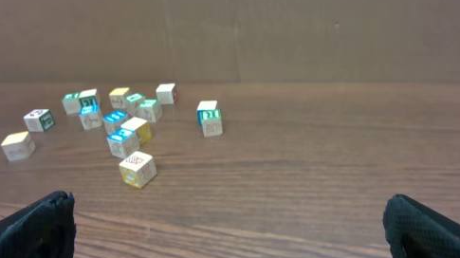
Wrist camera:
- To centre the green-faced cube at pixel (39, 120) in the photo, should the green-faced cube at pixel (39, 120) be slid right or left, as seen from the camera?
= right
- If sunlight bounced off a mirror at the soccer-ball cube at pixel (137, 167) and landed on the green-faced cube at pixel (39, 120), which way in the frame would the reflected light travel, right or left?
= left
